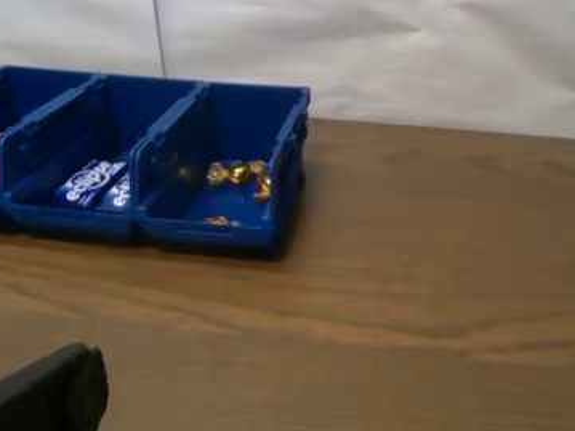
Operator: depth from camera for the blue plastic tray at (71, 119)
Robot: 17.0 inches
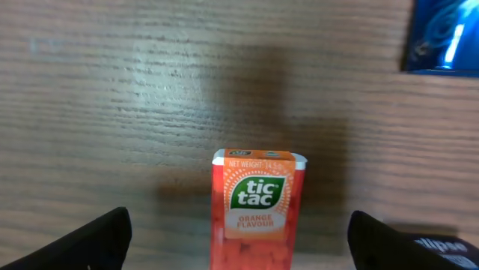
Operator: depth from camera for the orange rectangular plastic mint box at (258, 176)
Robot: 3.7 inches
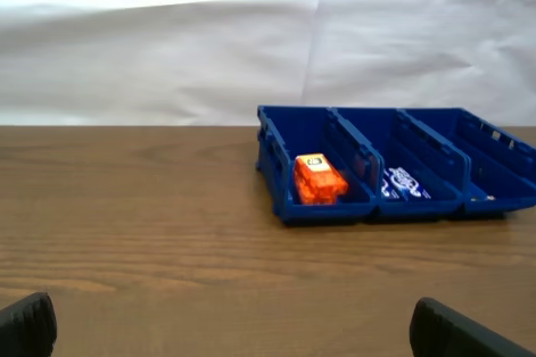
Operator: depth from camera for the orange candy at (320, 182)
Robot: 15.7 inches
